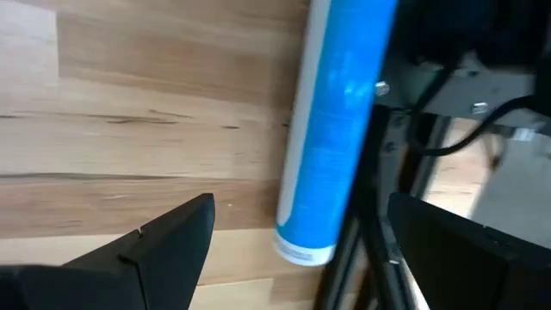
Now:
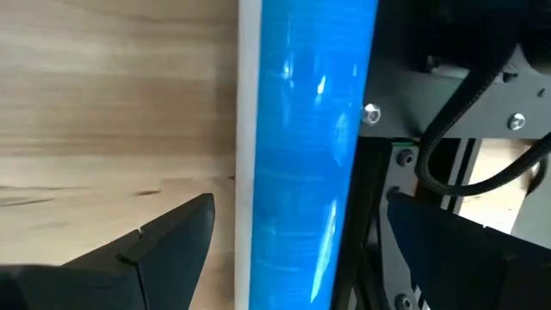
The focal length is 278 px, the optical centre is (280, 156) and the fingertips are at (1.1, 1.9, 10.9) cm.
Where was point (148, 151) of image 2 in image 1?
[236, 99]
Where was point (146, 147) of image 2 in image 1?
[235, 96]
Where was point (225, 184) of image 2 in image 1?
[279, 129]
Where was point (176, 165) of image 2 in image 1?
[251, 111]
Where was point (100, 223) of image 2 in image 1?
[202, 144]
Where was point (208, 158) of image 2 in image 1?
[270, 109]
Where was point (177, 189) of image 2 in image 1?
[250, 128]
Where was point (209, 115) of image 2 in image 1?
[273, 80]
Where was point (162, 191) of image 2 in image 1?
[241, 128]
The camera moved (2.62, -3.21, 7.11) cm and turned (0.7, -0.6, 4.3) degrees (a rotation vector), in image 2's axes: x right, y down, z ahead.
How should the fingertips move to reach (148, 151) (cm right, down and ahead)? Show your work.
Match in image 1: (236, 99)
Lens distortion: small
With the camera's turn undone = (236, 99) rotated by (-0.7, 0.6, -4.3) degrees = (235, 106)
Parallax in x = 235 - 148 = 87 px
Pixels from centre = 235 - 280 = -45 px
Depth = (focal length * move right - pixels from centre * move ahead) / parallax = (278 * 2.62 - (-45) * 7.11) / 87 = (728.36 - (-319.95)) / 87 = 1048.31 / 87 = 12.0 cm
Right of the camera = (x - centre x) * depth / focal length = (148 - 280) * 12.0 / 278 = -5.7 cm
Down from the camera = (y - centre y) * depth / focal length = (151 - 156) * 12.0 / 278 = -0.2 cm
Offset = (right, down, depth) - fingertips = (-5.7, -0.2, 12.0) - (1.1, 1.9, 10.9) = (-6.8, -2.1, 1.1) cm
Is that point where the fingertips would close? no
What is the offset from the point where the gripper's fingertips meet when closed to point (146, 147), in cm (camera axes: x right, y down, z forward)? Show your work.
Match in image 1: (235, 96)
Lens distortion: small
With the camera's turn undone = (235, 96) rotated by (-0.7, 0.6, -4.3) degrees = (234, 103)
Parallax in x = 234 - 146 = 88 px
Pixels from centre = 234 - 280 = -46 px
Depth = (focal length * move right - pixels from centre * move ahead) / parallax = (278 * 2.62 - (-46) * 7.11) / 88 = (728.36 - (-327.06)) / 88 = 1055.42 / 88 = 12.0 cm
Right of the camera = (x - centre x) * depth / focal length = (146 - 280) * 12.0 / 278 = -5.8 cm
Down from the camera = (y - centre y) * depth / focal length = (147 - 156) * 12.0 / 278 = -0.4 cm
Offset = (right, down, depth) - fingertips = (-5.8, -0.4, 12.0) - (1.1, 1.9, 10.9) = (-6.9, -2.3, 1.1) cm
Is that point where the fingertips would close? no
